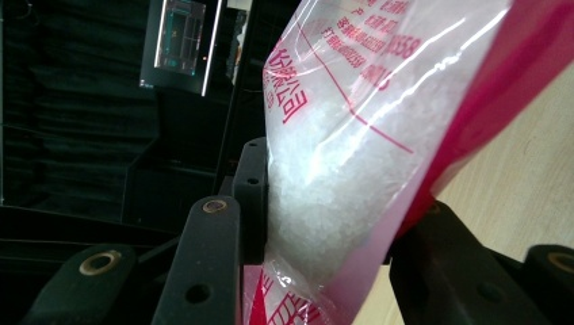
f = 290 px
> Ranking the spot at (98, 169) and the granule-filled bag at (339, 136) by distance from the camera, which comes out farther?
The spot at (98, 169), it's more distant.
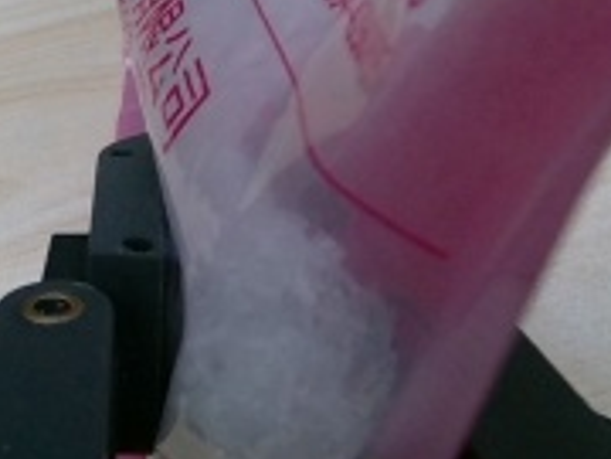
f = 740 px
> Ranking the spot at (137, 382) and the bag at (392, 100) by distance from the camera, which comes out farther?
The spot at (137, 382), it's more distant.
